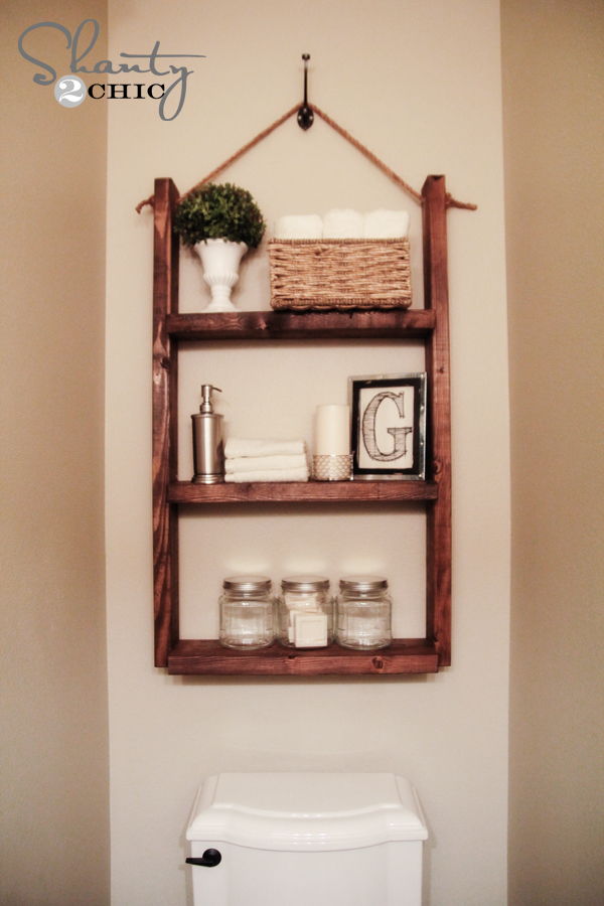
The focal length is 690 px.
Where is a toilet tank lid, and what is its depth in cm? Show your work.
Pixel: (307, 810)
Endpoints: (192, 810), (420, 810)
Apparent span = 420 - 192 = 228 px
Actual span ≈ 41.5 cm
Depth = focal length * actual span / apparent span = 690 * 41.5 / 228 = 125.6 cm
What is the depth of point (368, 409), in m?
1.388
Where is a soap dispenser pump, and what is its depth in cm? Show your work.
Pixel: (207, 441)
Endpoints: (206, 384), (208, 483)
Apparent span = sqrt((208 - 206)^2 + (483 - 384)^2) = 99 px
Actual span ≈ 19.6 cm
Depth = focal length * actual span / apparent span = 690 * 19.6 / 99 = 136.6 cm
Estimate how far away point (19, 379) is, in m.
1.155
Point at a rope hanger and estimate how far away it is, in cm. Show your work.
Pixel: (305, 123)
Endpoints: (145, 198), (474, 204)
Apparent span = sqrt((474 - 145)^2 + (204 - 198)^2) = 329 px
Actual span ≈ 70.3 cm
Depth = focal length * actual span / apparent span = 690 * 70.3 / 329 = 147.4 cm
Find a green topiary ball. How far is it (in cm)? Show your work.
Pixel: (219, 215)
Endpoints: (174, 213), (263, 218)
Apparent span = sqrt((263 - 174)^2 + (218 - 213)^2) = 89 px
Actual span ≈ 17.3 cm
Depth = focal length * actual span / apparent span = 690 * 17.3 / 89 = 134.1 cm
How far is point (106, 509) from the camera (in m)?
1.474
